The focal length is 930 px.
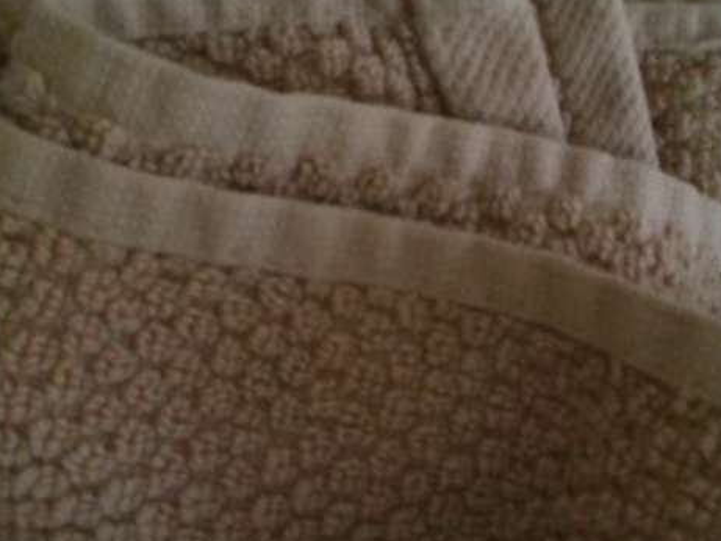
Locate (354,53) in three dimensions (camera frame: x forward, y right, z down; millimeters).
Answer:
(125, -1, -29)

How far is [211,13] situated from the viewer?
4.88 inches

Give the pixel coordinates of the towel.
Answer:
(332, 377)

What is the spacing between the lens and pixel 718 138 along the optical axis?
0.456 ft

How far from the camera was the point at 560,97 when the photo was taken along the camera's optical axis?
0.130 metres

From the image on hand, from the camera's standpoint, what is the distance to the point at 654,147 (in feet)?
0.444

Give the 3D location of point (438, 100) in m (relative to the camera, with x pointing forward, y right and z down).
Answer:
(0.126, 0.011, -0.023)

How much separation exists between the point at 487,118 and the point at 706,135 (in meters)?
0.036

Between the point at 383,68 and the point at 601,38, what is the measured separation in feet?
0.102

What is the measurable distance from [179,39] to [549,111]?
0.167 feet

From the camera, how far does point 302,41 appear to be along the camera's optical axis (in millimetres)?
125

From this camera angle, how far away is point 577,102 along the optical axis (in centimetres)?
13.0

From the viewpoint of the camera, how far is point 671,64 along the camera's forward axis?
0.138 m

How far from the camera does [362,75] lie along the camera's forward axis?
0.410 ft

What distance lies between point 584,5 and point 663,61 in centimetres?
1.7
